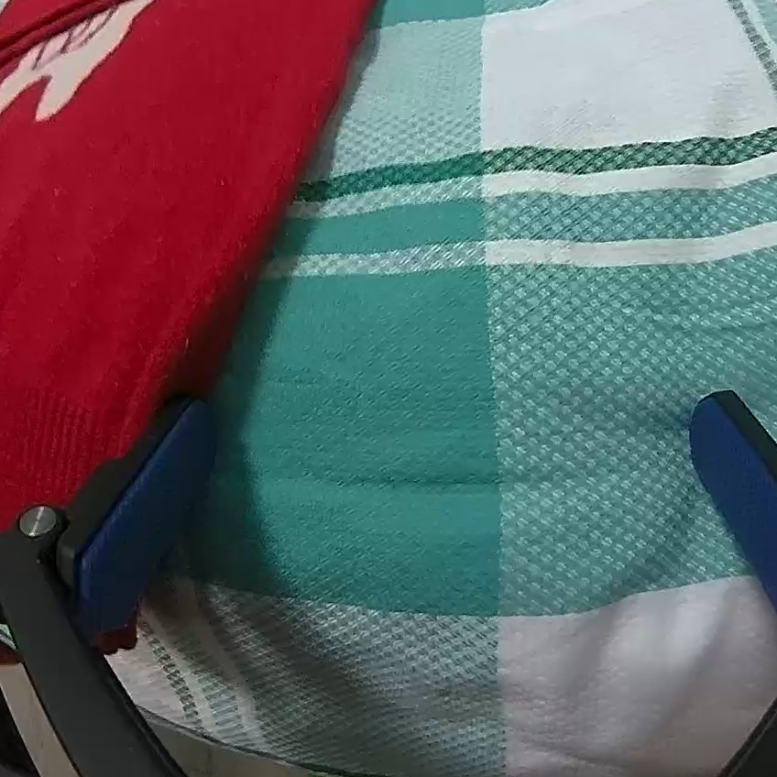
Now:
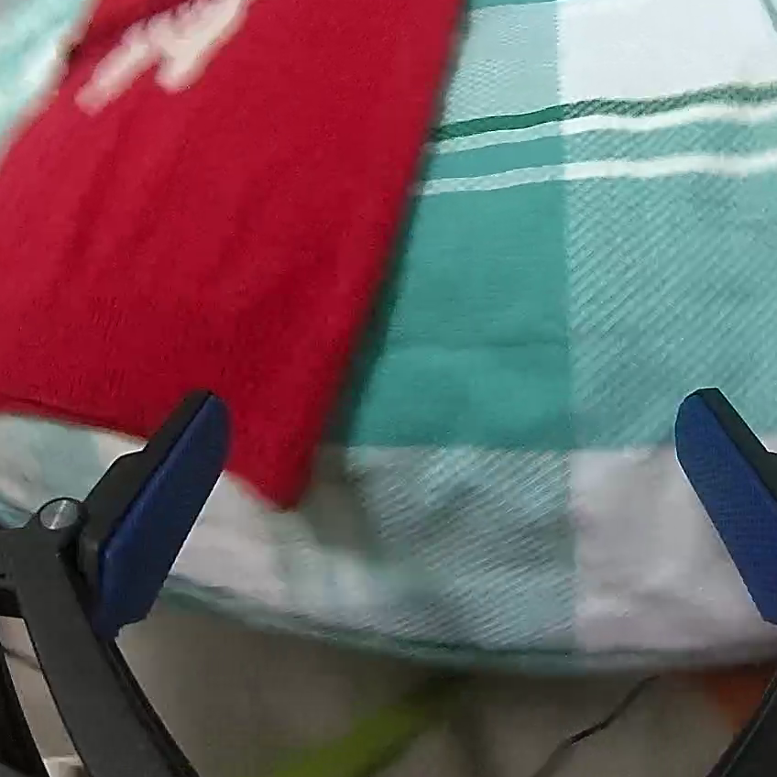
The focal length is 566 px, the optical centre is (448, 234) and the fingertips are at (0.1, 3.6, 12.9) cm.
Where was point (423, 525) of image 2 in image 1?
[314, 674]
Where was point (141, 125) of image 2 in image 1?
[15, 157]
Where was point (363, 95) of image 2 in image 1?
[241, 134]
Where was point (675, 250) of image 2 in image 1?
[630, 370]
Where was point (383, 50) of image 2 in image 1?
[272, 72]
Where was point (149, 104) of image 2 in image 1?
[25, 134]
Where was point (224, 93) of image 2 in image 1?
[98, 121]
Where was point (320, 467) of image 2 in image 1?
[182, 601]
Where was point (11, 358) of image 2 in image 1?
out of view
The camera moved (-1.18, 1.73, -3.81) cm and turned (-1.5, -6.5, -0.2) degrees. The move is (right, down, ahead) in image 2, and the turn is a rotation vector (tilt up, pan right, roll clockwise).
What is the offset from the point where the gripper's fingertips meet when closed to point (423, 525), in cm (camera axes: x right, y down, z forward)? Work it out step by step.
Match in image 1: (314, 674)
Lens distortion: too large to triangulate
Depth: about 13.9 cm
Right of the camera: about -0.7 cm
Down from the camera: about 7.9 cm
From the fingertips = (right, down, depth) - fingertips = (-0.7, 7.9, 13.9) - (0.1, 3.6, 12.9) = (-0.8, 4.3, 1.0) cm
Is that point where the fingertips would close? no
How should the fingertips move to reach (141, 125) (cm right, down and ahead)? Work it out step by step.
Match in image 1: (15, 157)
Lens distortion: too large to triangulate
Depth: about 24.2 cm
Right of the camera: about -14.9 cm
Down from the camera: about -5.3 cm
From the fingertips = (right, down, depth) - fingertips = (-14.9, -5.3, 24.2) - (0.1, 3.6, 12.9) = (-15.0, -8.9, 11.3) cm
Is that point where the fingertips would close? no
